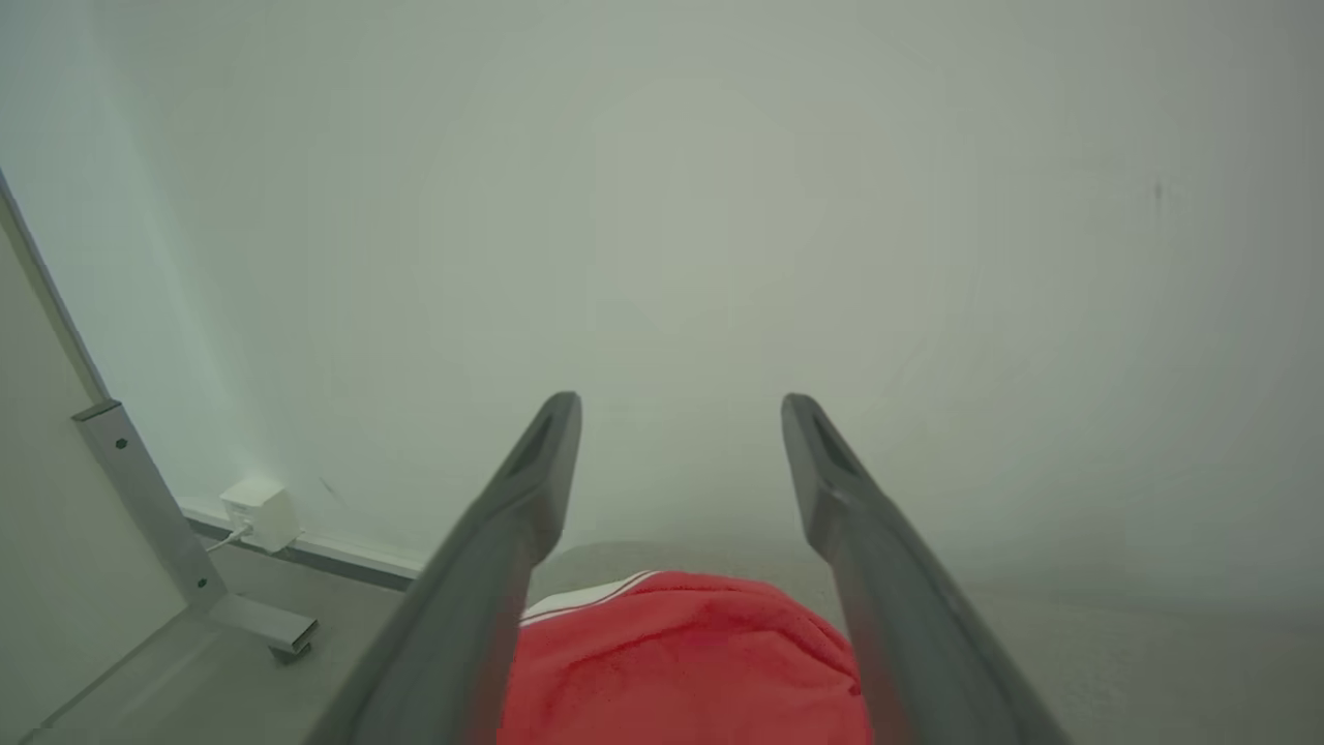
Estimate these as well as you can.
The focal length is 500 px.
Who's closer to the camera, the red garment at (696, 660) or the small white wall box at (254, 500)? the red garment
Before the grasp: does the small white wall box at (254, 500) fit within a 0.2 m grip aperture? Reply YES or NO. YES
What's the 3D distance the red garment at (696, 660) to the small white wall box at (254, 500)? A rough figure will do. roughly 30 in
